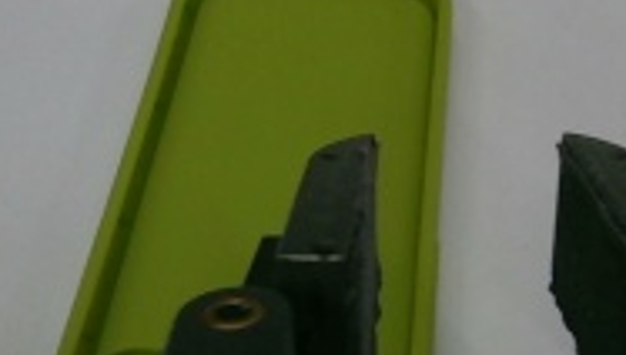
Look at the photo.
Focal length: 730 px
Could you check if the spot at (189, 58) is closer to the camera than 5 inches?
no

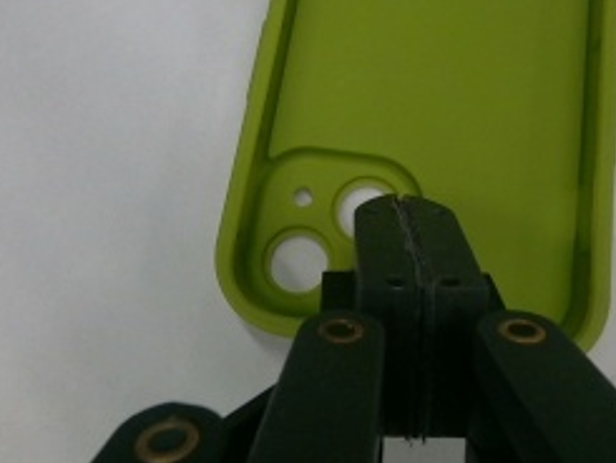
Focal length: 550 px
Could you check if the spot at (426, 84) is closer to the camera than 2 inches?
no

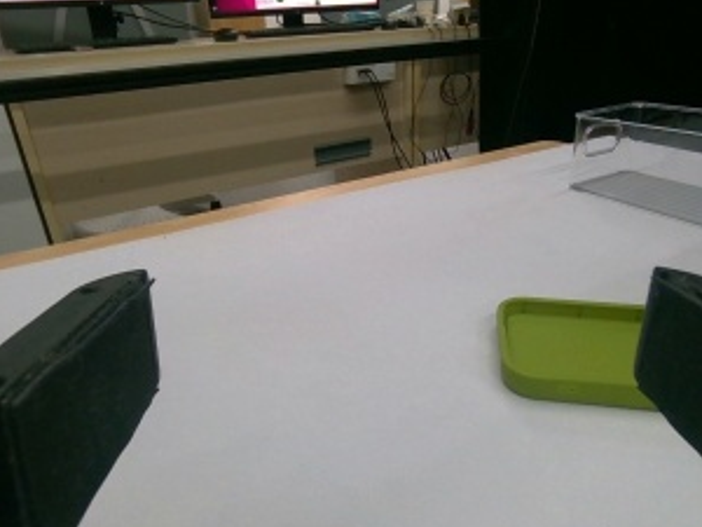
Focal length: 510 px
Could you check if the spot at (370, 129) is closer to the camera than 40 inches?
no

